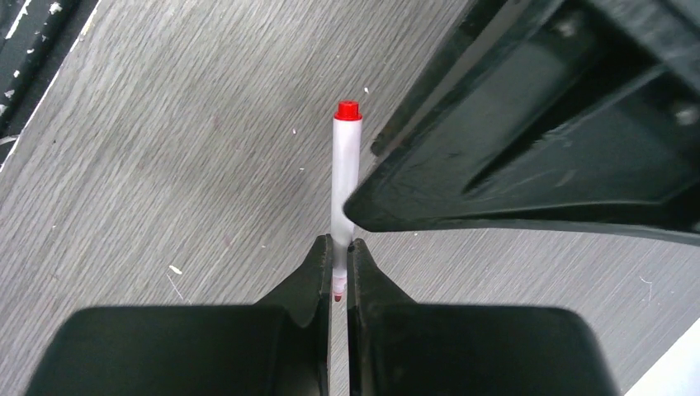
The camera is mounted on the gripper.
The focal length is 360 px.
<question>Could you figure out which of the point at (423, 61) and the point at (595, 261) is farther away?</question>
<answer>the point at (595, 261)</answer>
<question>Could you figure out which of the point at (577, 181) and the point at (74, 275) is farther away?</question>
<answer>the point at (74, 275)</answer>
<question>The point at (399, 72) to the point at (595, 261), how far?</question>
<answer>approx. 29.0 cm</answer>
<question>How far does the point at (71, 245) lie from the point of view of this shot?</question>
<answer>approx. 19.3 cm</answer>
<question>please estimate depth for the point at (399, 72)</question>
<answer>approx. 21.5 cm</answer>
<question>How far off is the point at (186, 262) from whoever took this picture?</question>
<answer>approx. 21.8 cm</answer>
